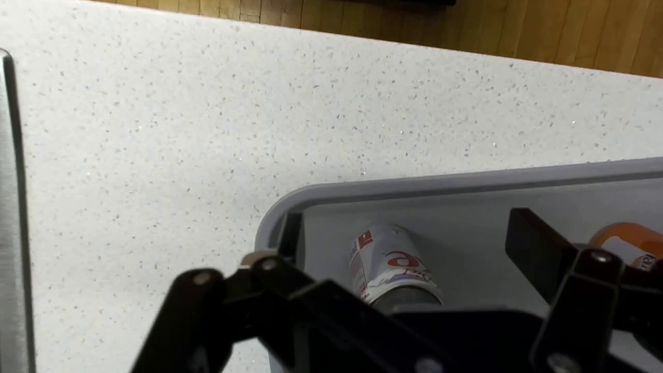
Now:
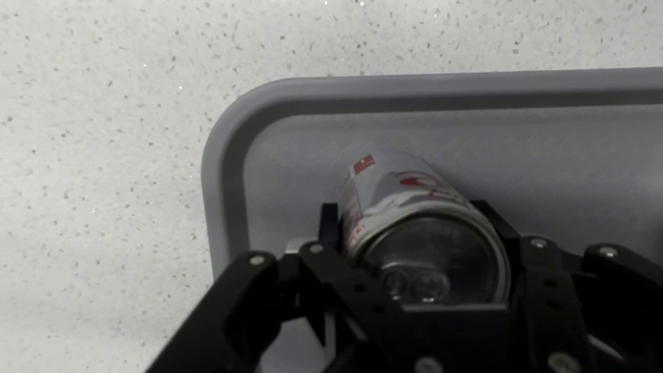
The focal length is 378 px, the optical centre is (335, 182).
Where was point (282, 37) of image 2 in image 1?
[307, 154]
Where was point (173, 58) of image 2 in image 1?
[233, 171]
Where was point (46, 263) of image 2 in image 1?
[142, 314]
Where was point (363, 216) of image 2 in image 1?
[367, 286]
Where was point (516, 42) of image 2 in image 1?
[466, 149]
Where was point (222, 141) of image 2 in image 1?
[270, 227]
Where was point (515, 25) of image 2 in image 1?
[464, 138]
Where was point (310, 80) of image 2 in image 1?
[328, 185]
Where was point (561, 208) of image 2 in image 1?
[507, 257]
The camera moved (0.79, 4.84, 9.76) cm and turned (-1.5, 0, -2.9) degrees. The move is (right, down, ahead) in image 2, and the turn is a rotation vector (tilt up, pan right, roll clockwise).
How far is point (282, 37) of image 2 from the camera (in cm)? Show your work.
Same point in image 1: (307, 154)
Lens distortion: small
Without the rotation = (307, 154) rotated by (1.5, 0, 2.9) degrees = (309, 143)
Shift in y = 143 - 37 = 106 px
Pixels from centre = 143 - 182 = -39 px
Depth = (focal length · move down - pixels from centre · move ahead) / shift = (378 · 4.84 - (-39) · 9.76) / 106 = (1829.52 - (-380.64)) / 106 = 2210.16 / 106 = 20.9 cm
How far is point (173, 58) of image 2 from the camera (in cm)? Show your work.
Same point in image 1: (233, 171)
Lens distortion: small
Without the rotation = (233, 171) rotated by (1.5, 0, 2.9) degrees = (234, 156)
Shift in y = 156 - 58 = 98 px
Pixels from centre = 156 - 182 = -26 px
Depth = (focal length · move down - pixels from centre · move ahead) / shift = (378 · 4.84 - (-26) · 9.76) / 98 = (1829.52 - (-253.76)) / 98 = 2083.28 / 98 = 21.3 cm
